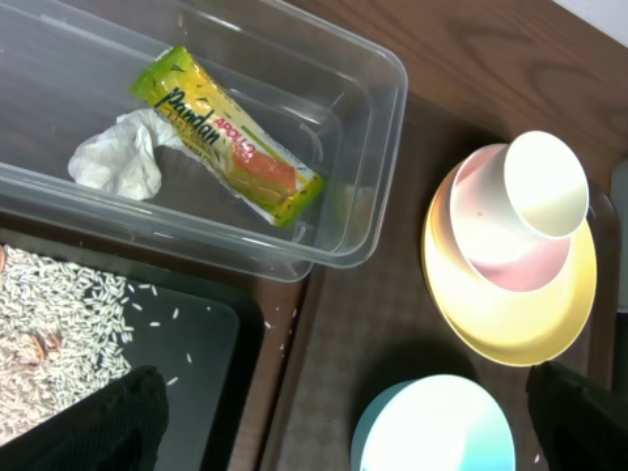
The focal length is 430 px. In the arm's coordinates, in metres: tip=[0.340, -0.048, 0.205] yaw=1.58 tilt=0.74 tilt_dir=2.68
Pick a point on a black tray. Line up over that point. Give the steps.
Black tray: pixel (215, 332)
Where the gripper would land: (223, 340)
Error right in the image: about -0.006 m
Error up in the image: about 0.005 m
Image right, in the arm's axes = (cos(yaw), sin(yaw)) = (cos(1.58), sin(1.58)) = (-0.009, 1.000)
Image up, in the arm's axes = (-sin(yaw), cos(yaw)) = (-1.000, -0.009)
Move = error right * image right + error up * image up = -0.006 * (-0.009, 1.000) + 0.005 * (-1.000, -0.009) = (-0.005, -0.006) m
Goal = tip + move = (0.340, -0.048) + (-0.005, -0.006) = (0.335, -0.054) m
Length of the move = sqrt((-0.005)^2 + (-0.006)^2) = 0.008 m
Lined up before the move (within 0.02 m)? 0.008 < 0.02, so yes
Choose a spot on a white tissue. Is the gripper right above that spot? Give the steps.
White tissue: pixel (113, 165)
Where the gripper would land: (223, 340)
Error right in the image: about -0.074 m
Error up in the image: about 0.103 m
Image right, in the arm's axes = (cos(yaw), sin(yaw)) = (cos(1.58), sin(1.58)) = (-0.009, 1.000)
Image up, in the arm's axes = (-sin(yaw), cos(yaw)) = (-1.000, -0.009)
Move = error right * image right + error up * image up = -0.074 * (-0.009, 1.000) + 0.103 * (-1.000, -0.009) = (-0.102, -0.075) m
Goal = tip + move = (0.340, -0.048) + (-0.102, -0.075) = (0.238, -0.123) m
Length of the move = sqrt((-0.102)^2 + (-0.075)^2) = 0.127 m
Lined up (within 0.02 m)? 0.127 >= 0.02, so no
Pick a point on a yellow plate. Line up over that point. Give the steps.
Yellow plate: pixel (520, 327)
Where the gripper would land: (223, 340)
Error right in the image: about 0.251 m
Error up in the image: about 0.009 m
Image right, in the arm's axes = (cos(yaw), sin(yaw)) = (cos(1.58), sin(1.58)) = (-0.009, 1.000)
Image up, in the arm's axes = (-sin(yaw), cos(yaw)) = (-1.000, -0.009)
Move = error right * image right + error up * image up = 0.251 * (-0.009, 1.000) + 0.009 * (-1.000, -0.009) = (-0.011, 0.251) m
Goal = tip + move = (0.340, -0.048) + (-0.011, 0.251) = (0.329, 0.203) m
Length of the move = sqrt((-0.011)^2 + 0.251^2) = 0.251 m
Lined up before the move (within 0.02 m)? 0.251 >= 0.02, so no
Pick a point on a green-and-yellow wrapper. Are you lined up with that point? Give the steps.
Green-and-yellow wrapper: pixel (258, 169)
Where the gripper would land: (223, 340)
Error right in the image: about 0.014 m
Error up in the image: about 0.118 m
Image right, in the arm's axes = (cos(yaw), sin(yaw)) = (cos(1.58), sin(1.58)) = (-0.009, 1.000)
Image up, in the arm's axes = (-sin(yaw), cos(yaw)) = (-1.000, -0.009)
Move = error right * image right + error up * image up = 0.014 * (-0.009, 1.000) + 0.118 * (-1.000, -0.009) = (-0.118, 0.013) m
Goal = tip + move = (0.340, -0.048) + (-0.118, 0.013) = (0.222, -0.035) m
Length of the move = sqrt((-0.118)^2 + 0.013^2) = 0.119 m
Lined up (within 0.02 m)? 0.119 >= 0.02, so no
